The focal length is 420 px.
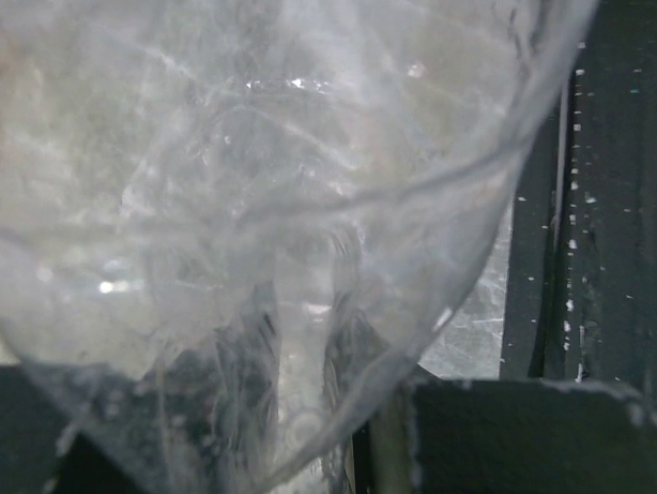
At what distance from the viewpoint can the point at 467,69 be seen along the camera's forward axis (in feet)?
1.00

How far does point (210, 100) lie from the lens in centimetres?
31.4

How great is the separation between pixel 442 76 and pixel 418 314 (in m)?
0.17

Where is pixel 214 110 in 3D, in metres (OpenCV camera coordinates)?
(-0.085, -0.101, 0.312)

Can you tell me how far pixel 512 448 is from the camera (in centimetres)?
3.6

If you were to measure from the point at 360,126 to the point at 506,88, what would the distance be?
0.11 metres

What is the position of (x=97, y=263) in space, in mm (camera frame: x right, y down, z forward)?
(-166, 12, 298)

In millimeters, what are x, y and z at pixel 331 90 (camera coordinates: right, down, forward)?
(2, -115, 309)

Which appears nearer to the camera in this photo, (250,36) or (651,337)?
(651,337)

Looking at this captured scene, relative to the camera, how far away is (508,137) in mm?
283

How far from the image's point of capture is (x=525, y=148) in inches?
11.07

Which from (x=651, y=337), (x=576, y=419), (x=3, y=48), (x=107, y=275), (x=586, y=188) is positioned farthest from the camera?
(x=3, y=48)

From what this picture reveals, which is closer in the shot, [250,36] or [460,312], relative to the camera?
[460,312]

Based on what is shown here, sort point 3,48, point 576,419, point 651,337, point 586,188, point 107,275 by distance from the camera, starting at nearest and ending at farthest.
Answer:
point 576,419 → point 651,337 → point 586,188 → point 107,275 → point 3,48

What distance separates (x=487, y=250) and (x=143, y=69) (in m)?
0.29

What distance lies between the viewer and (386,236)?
27.4cm

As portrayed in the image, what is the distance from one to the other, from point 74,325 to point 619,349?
354 millimetres

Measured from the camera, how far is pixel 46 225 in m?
0.31

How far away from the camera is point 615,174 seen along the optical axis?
10.63 inches

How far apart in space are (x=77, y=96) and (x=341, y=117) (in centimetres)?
21.0

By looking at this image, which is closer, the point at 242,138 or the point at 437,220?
the point at 437,220

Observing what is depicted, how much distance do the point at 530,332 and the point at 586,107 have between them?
0.16 m

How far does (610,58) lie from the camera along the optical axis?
28.7 centimetres
